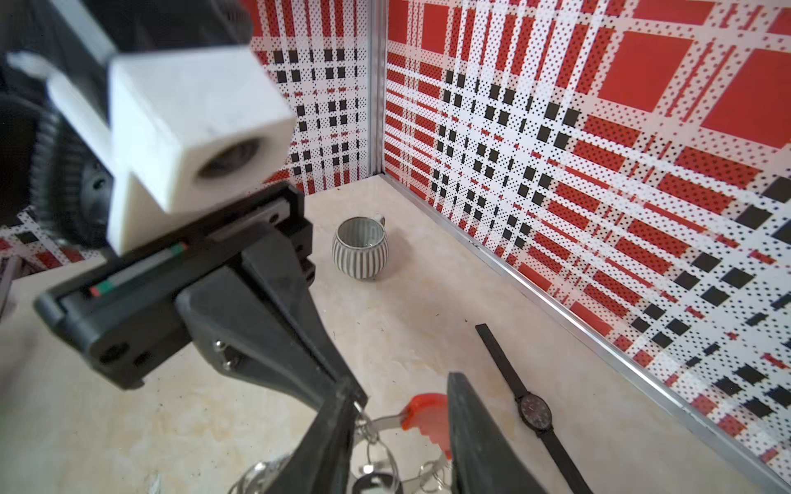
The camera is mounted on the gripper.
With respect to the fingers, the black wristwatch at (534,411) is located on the right.
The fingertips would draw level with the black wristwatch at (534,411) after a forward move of 163 millimetres.
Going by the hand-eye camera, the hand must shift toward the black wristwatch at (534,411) down.
